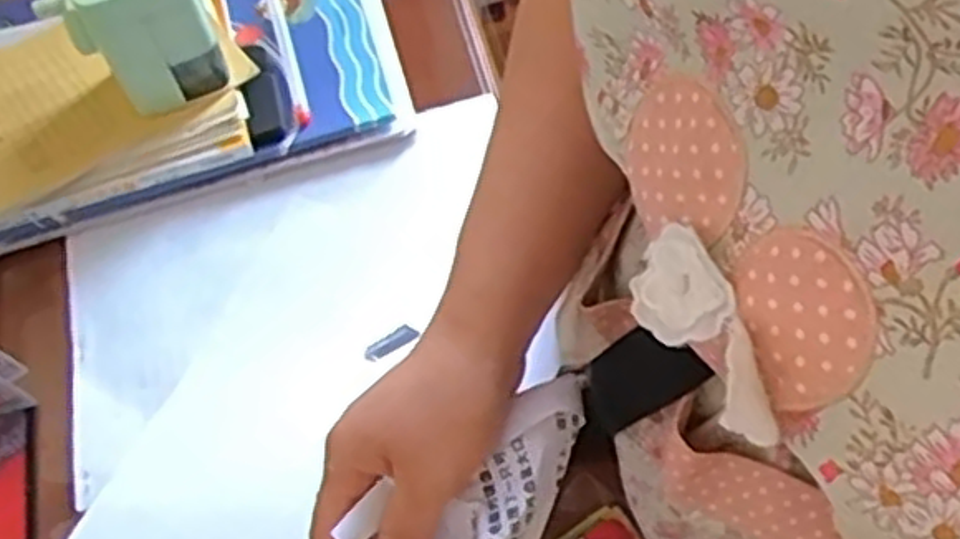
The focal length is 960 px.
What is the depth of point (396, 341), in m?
0.56
